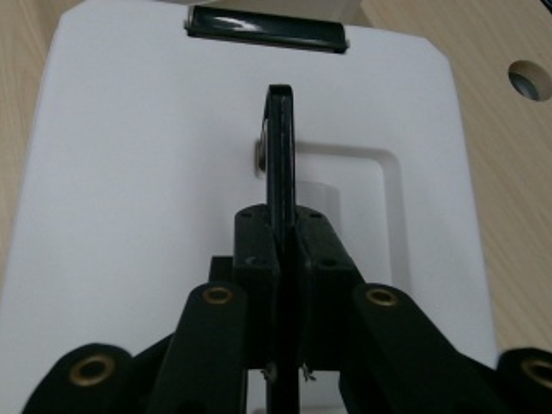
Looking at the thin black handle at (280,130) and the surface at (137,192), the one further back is the surface at (137,192).
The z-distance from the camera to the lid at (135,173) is 122 mm.
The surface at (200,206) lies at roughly 124 mm from the camera.
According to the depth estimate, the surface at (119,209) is 116 mm from the camera.
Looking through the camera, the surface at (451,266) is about 153 mm away.
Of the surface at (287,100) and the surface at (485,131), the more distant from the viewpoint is the surface at (485,131).
